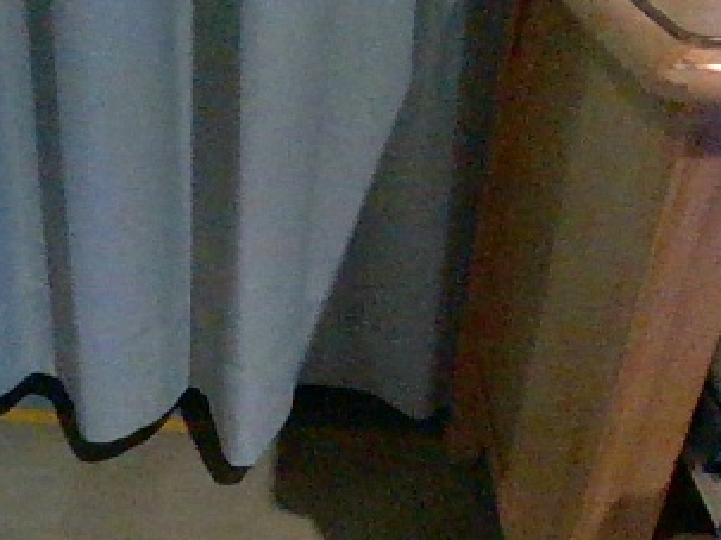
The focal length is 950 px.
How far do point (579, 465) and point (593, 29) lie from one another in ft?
0.68

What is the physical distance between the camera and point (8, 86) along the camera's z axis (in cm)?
73.3

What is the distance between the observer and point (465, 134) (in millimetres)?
788

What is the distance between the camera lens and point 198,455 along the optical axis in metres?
0.89

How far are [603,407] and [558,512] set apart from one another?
0.09 meters

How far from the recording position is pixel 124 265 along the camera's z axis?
0.76 m

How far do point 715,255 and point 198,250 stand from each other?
0.50 metres

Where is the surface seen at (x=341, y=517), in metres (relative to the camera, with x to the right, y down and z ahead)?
(-0.017, 0.219, 0.833)

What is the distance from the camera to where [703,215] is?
390 mm

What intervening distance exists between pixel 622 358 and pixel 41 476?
0.60 m

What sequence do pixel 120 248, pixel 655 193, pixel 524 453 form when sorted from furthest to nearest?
pixel 120 248 → pixel 524 453 → pixel 655 193

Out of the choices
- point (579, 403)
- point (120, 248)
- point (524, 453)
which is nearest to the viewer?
point (579, 403)

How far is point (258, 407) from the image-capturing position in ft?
2.75

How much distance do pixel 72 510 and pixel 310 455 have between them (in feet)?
0.76

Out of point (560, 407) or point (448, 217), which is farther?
point (448, 217)

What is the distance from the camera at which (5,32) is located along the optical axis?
0.71 m

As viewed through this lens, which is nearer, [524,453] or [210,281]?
[524,453]

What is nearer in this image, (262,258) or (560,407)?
(560,407)

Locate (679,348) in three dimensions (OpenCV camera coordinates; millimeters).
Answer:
(134, 34, 420)

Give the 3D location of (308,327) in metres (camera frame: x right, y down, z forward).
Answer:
(-0.049, 0.053, 0.879)

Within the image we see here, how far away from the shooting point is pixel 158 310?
0.81m

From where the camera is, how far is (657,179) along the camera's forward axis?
1.309 feet

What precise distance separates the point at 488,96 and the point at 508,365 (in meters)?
0.22
